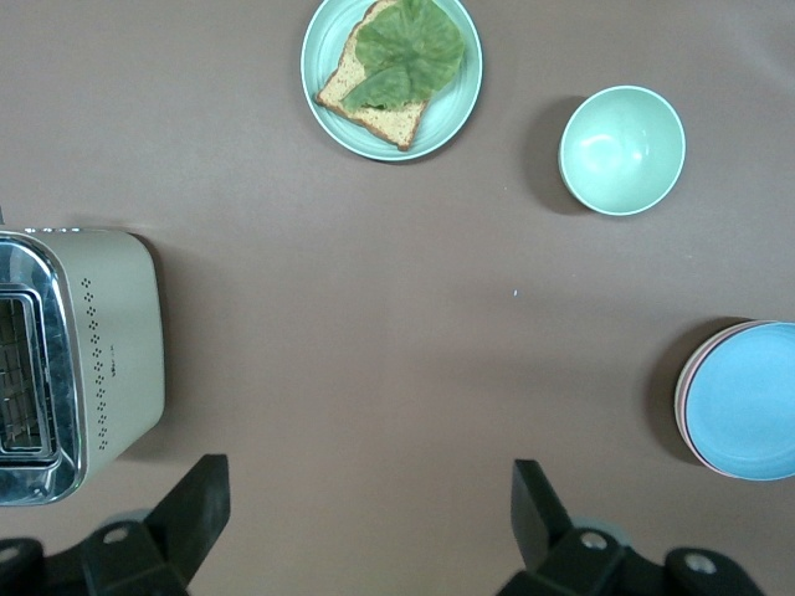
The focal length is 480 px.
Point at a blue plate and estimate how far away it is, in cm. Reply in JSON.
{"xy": [740, 396], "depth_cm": 58.9}
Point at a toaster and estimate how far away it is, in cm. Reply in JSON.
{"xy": [81, 329], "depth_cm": 42.9}
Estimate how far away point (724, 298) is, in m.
0.59
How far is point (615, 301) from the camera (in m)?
0.59
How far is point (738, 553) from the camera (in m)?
0.64
